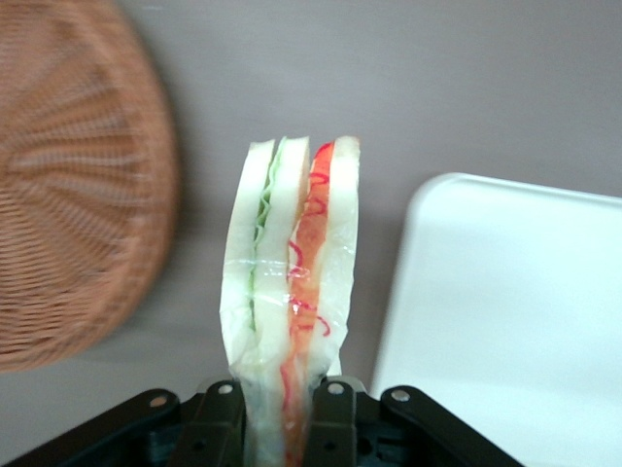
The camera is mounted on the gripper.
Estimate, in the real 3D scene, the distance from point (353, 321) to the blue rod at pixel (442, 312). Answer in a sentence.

I can't tell, because I don't see any blue rod.

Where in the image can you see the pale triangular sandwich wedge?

(290, 293)

